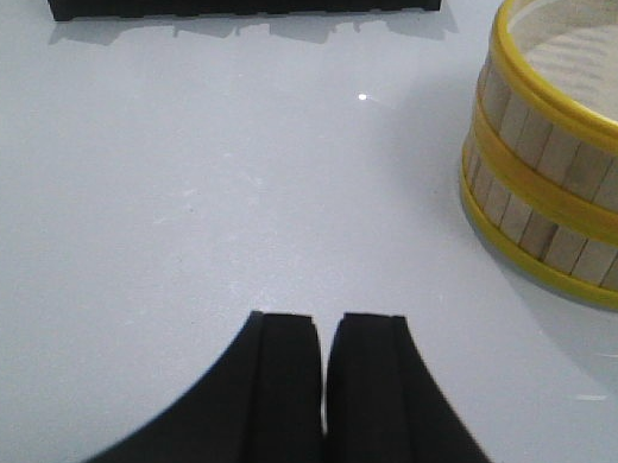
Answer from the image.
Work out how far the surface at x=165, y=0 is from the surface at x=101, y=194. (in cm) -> 26.8 centimetres.
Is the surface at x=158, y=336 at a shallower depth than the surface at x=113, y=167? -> Yes.
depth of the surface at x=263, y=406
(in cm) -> 8.6 centimetres.
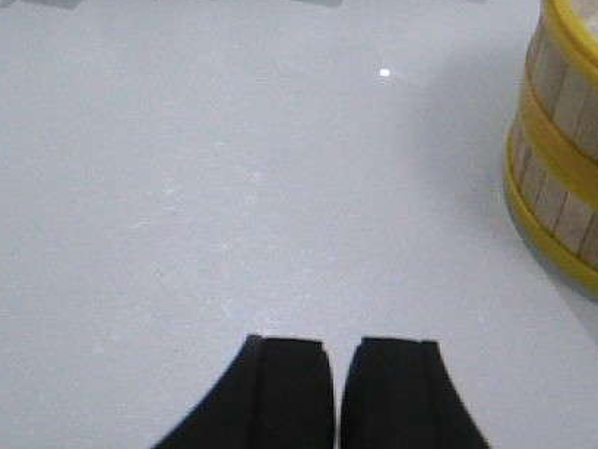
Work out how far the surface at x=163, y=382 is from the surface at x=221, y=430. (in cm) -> 28.0 centimetres.
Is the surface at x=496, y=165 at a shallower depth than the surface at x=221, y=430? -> No.
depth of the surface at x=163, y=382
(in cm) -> 35.4 centimetres.
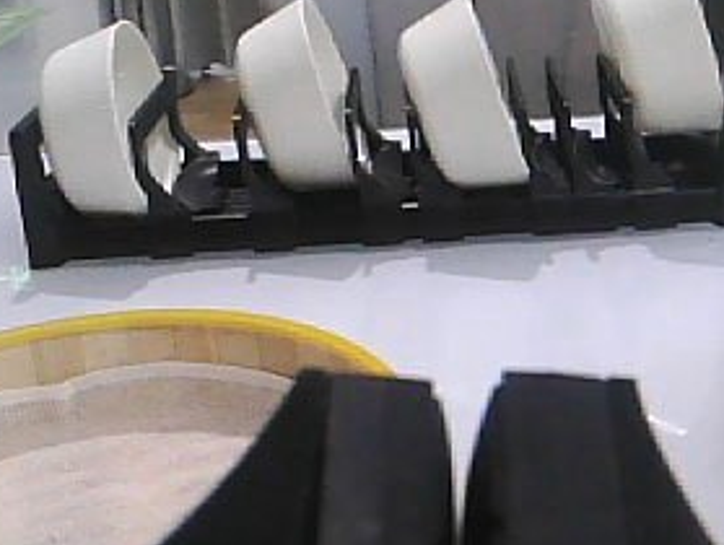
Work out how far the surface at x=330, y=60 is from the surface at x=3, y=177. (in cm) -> 26.2 centimetres.
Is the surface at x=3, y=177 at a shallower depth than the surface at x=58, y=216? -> No.
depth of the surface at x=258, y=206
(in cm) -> 72.1 centimetres.
